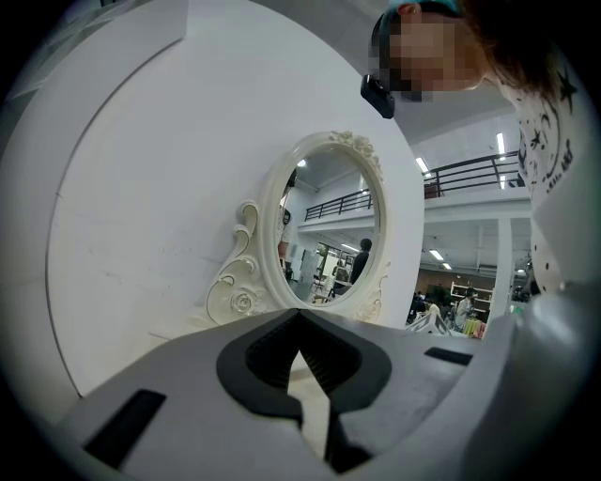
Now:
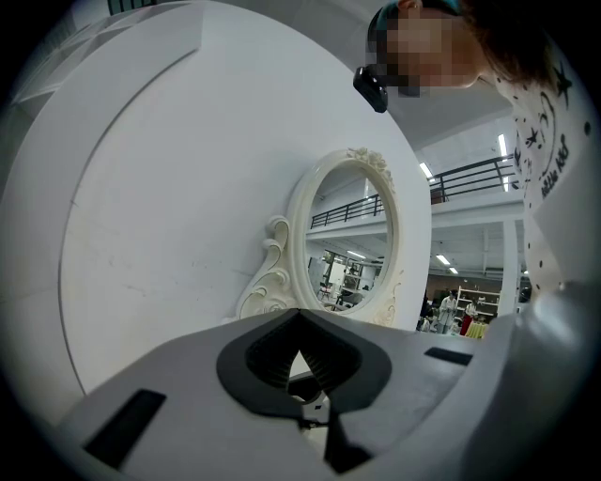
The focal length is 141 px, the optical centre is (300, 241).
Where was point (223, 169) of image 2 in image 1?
[196, 153]
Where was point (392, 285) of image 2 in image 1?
[377, 277]
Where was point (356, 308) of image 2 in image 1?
[338, 301]
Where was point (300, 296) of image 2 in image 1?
[270, 285]
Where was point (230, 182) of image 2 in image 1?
[201, 166]
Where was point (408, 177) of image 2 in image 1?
[402, 168]
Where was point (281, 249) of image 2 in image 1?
[249, 235]
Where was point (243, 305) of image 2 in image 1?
[209, 294]
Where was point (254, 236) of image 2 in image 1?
[225, 221]
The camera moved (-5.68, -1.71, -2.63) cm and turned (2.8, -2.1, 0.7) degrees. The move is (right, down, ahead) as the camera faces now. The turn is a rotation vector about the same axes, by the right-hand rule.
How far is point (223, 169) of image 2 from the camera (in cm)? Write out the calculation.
In image 1: (196, 153)
Lens distortion: too large to triangulate
Depth ≈ 33.2 cm
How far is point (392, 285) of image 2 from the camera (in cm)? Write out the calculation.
In image 1: (377, 277)
Lens distortion: too large to triangulate
Depth ≈ 52.3 cm
